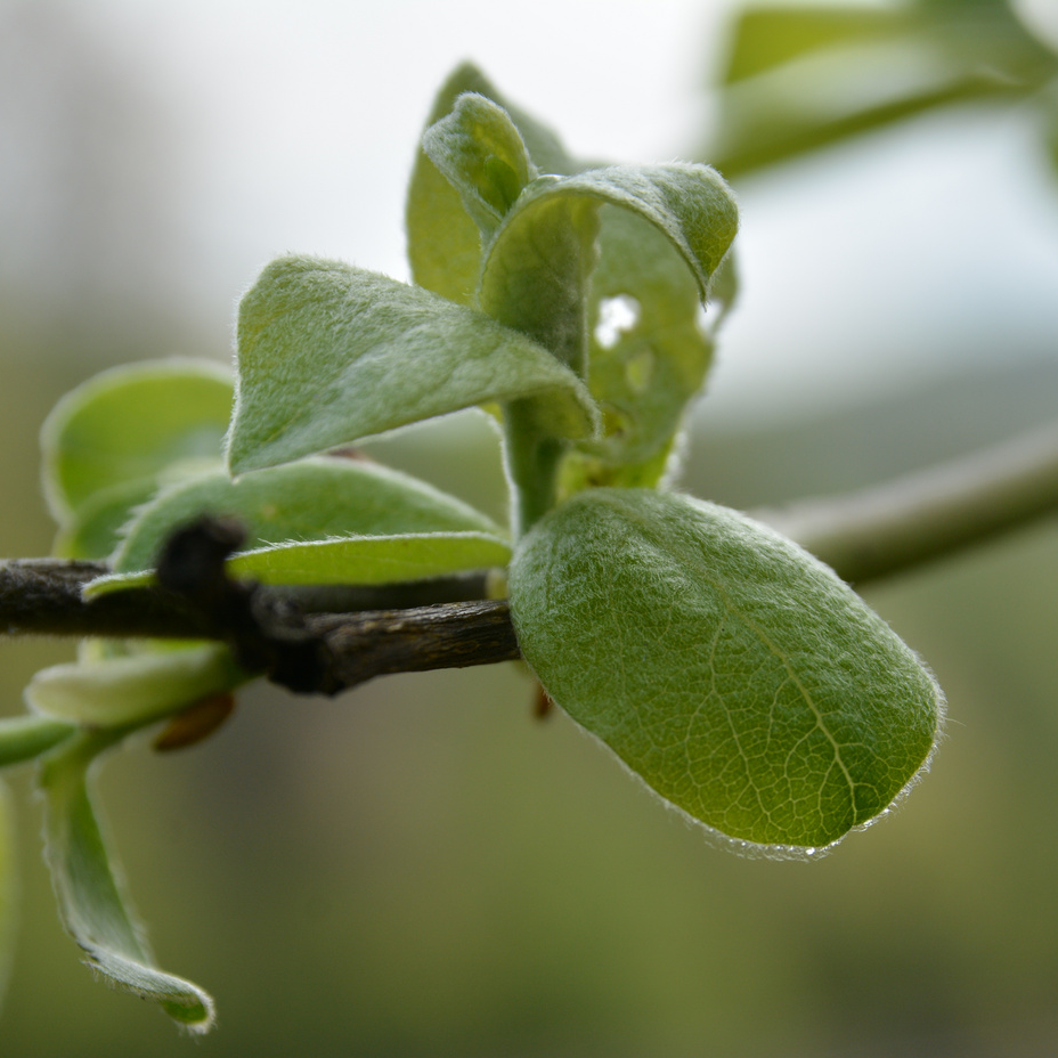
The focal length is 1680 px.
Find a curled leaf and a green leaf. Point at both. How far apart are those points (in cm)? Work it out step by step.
Curled leaf: at (105, 888), depth: about 10.3 cm
Green leaf: at (722, 665), depth: about 8.3 cm
Gap across the image: about 4.0 cm
Depth gap = 10.3 - 8.3 = 2.0 cm
Total distance = sqrt(gap across the image^2 + depth gap^2) = sqrt(4.0^2 + 2.0^2) = 4.5 cm
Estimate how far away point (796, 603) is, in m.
0.08
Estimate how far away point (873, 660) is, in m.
0.08
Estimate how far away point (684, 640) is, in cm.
8.3
